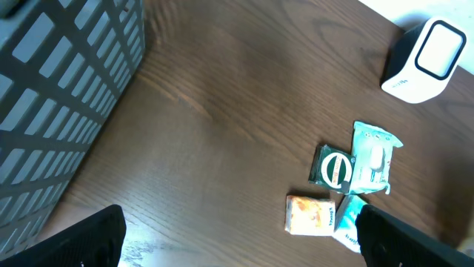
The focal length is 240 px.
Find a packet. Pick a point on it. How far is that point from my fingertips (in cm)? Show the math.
Where the fingertips would meet: pixel (236, 219), depth ≈ 9.5 cm
Packet: pixel (374, 142), depth ≈ 40.8 cm
Ahead = object depth − fingertip depth = 40.8 − 9.5 = 31.3 cm
Right of the fingertips ≈ 23.2 cm
Down from the fingertips ≈ -2.0 cm
Total distance = √(ahead² + right² + down²) = √(31.3² + 23.2² + (-2.0)²) = 39.0 cm
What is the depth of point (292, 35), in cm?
42.4
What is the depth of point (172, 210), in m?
0.34
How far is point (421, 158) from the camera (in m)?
0.45
